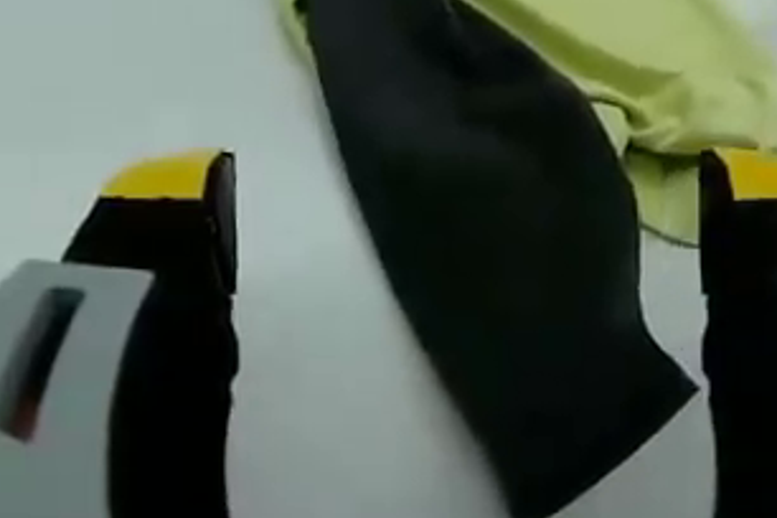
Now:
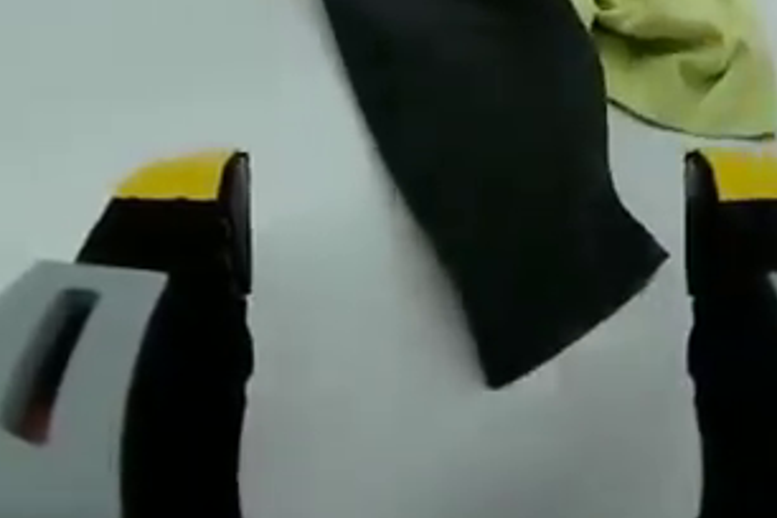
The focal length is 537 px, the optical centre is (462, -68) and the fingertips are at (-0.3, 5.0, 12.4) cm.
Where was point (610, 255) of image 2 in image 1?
[638, 394]
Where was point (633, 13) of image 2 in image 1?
[669, 132]
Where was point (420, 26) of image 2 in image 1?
[434, 154]
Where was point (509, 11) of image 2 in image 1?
[533, 144]
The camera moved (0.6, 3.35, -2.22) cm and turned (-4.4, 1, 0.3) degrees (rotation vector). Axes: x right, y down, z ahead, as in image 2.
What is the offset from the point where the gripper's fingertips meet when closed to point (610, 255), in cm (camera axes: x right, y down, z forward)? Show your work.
In image 1: (638, 394)
Lens distortion: too large to triangulate
Depth by eye ≈ 16.1 cm
Right of the camera ≈ 5.3 cm
Down from the camera ≈ 11.5 cm
Offset = (right, down, depth) − fingertips = (5.3, 11.5, 16.1) − (-0.3, 5.0, 12.4) = (5.6, 6.5, 3.7) cm
Would closing now pinch that exact spot? no
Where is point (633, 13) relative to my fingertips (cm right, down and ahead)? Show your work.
In image 1: (669, 132)
Lens distortion: too large to triangulate
Depth by eye ≈ 25.4 cm
Right of the camera ≈ 8.5 cm
Down from the camera ≈ 4.0 cm
Offset = (right, down, depth) − fingertips = (8.5, 4.0, 25.4) − (-0.3, 5.0, 12.4) = (8.8, -1.0, 13.0) cm
Would closing now pinch that exact spot? no
